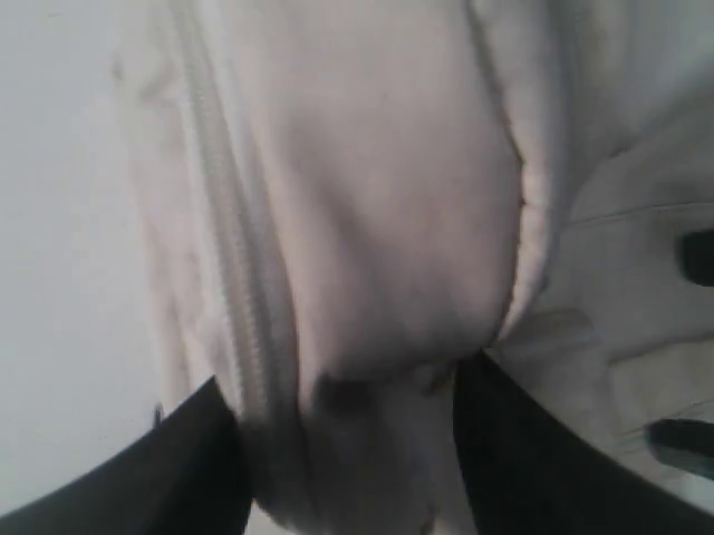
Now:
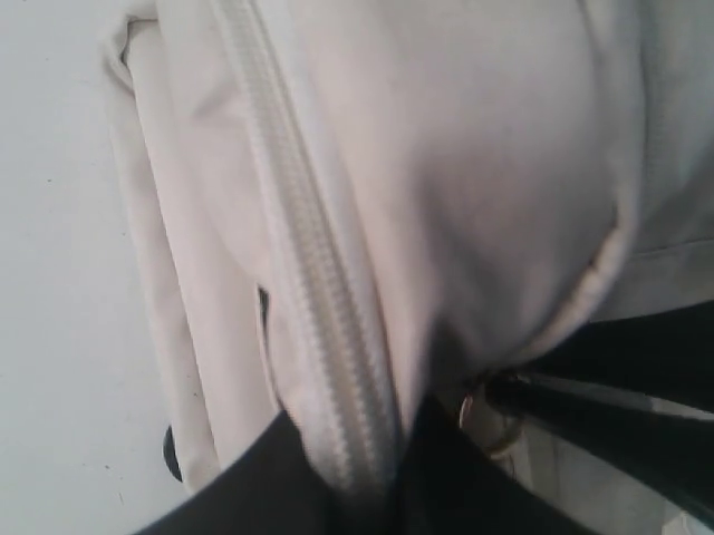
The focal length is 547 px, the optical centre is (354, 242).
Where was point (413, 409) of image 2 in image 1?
on the gripper
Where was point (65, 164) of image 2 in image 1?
[79, 155]
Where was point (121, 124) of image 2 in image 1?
[125, 117]
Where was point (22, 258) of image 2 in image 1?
[42, 239]
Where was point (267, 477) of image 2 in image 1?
on the gripper
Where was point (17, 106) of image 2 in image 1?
[37, 105]
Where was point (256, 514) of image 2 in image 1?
on the gripper
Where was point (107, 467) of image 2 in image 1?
[117, 427]
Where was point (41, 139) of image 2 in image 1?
[58, 134]
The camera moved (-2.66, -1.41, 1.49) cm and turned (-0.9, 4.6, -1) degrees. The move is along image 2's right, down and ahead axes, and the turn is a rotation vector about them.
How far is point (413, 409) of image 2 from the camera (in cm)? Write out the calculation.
Same point in image 1: it moves with the camera, so can't triangulate
Depth by eye ~ 8.3 cm
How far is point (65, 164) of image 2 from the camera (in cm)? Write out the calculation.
Same point in image 1: (79, 155)
Lens distortion: small
With the camera's turn undone = (79, 155) rotated by (0.9, -4.6, 1) degrees = (22, 137)
Disparity in x = 22 - 65 = -43 px
Pixels from centre = 22 - 354 = -332 px
Depth = (focal length * move right - pixels from centre * move ahead) / disparity = (547 * (-2.66) - (-332) * 1.49) / (-43) = (-1455.02 - (-494.68)) / (-43) = -960.34 / (-43) = 22.3 cm
